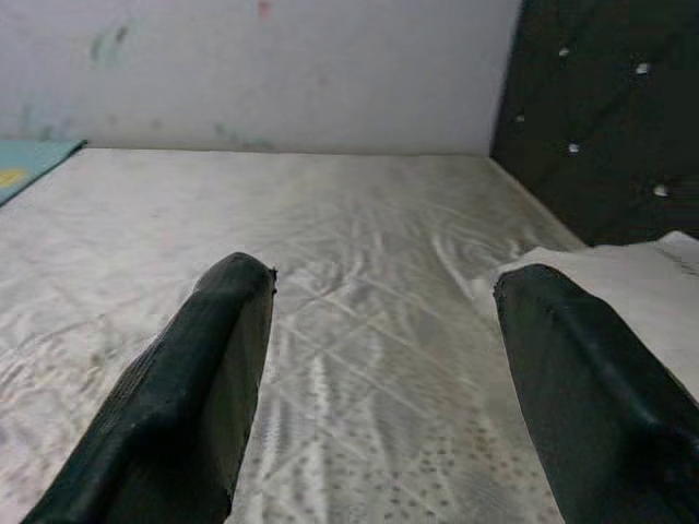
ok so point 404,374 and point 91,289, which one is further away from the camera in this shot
Point 91,289
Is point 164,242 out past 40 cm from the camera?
Yes
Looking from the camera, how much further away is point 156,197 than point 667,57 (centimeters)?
30.4 cm
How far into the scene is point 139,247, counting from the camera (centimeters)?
85.0 cm
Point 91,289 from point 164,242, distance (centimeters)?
16.9 cm
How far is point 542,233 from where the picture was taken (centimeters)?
97.6 cm
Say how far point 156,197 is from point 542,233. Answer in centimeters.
87.7 cm
